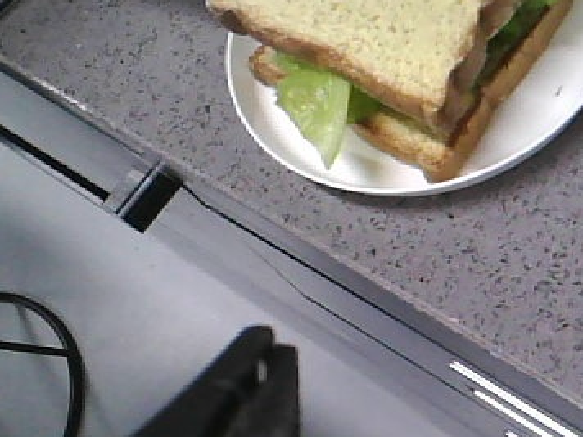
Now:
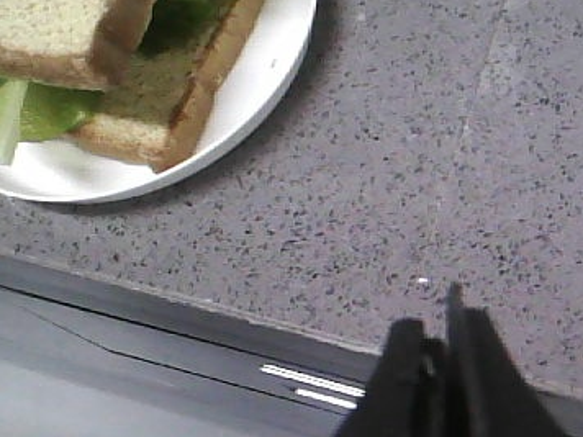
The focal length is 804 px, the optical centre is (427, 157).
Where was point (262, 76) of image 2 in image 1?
[546, 102]
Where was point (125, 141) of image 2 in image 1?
[406, 143]
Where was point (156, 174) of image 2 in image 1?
[429, 183]
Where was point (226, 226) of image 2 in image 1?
[483, 249]
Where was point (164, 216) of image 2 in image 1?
[424, 222]
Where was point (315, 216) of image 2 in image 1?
[575, 263]
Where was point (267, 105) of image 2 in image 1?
[550, 137]
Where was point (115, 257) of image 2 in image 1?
[373, 251]
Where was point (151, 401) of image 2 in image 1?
[319, 343]
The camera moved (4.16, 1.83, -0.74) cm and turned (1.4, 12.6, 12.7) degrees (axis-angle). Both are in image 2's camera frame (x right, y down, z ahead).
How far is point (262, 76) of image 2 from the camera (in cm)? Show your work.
In image 1: (546, 102)
Lens distortion: small
Corrected for the turn = (546, 102) rotated by (-1.4, -12.6, -12.7) degrees = (357, 117)
Shift in x = 357 - 262 = 95 px
Pixels from centre = 357 - 427 = -70 px
Depth = (focal length * move right - pixels from centre * move ahead) / shift = (804 * 4.16 - (-70) * (-0.74)) / 95 = (3344.64 - 51.8) / 95 = 3292.84 / 95 = 34.7 cm
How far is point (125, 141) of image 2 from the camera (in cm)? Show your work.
In image 1: (406, 143)
Lens distortion: small
Corrected for the turn = (406, 143) rotated by (-1.4, -12.6, -12.7) degrees = (226, 188)
Shift in x = 226 - 125 = 101 px
Pixels from centre = 226 - 427 = -201 px
Depth = (focal length * move right - pixels from centre * move ahead) / shift = (804 * 4.16 - (-201) * (-0.74)) / 101 = (3344.64 - 148.74) / 101 = 3195.9 / 101 = 31.6 cm
